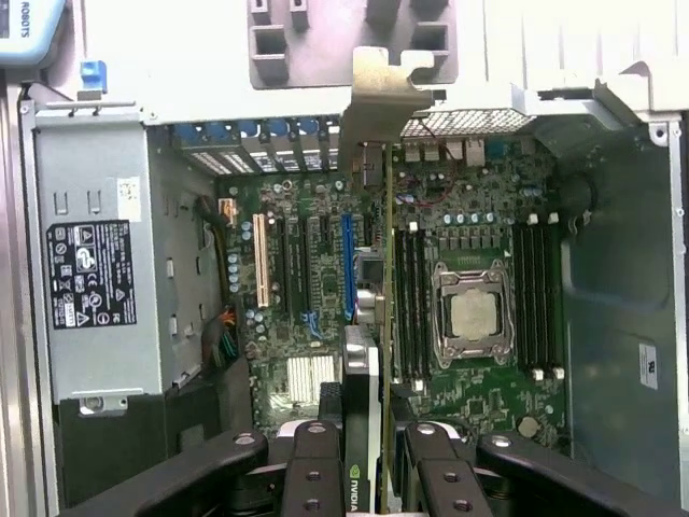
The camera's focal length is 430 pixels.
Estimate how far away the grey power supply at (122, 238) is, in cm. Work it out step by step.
Physical size ≈ 17.3 cm
Opposite edges: (114, 107), (133, 394)
Size in the image = √((133 − 114)² + (394 − 107)²) = 288 px
Distance = focal length × physical size ÷ size in the image = 430 × 17.3 ÷ 288 = 25.8 cm
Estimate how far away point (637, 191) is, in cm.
29.7
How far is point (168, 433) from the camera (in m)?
0.259
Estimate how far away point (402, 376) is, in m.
0.404
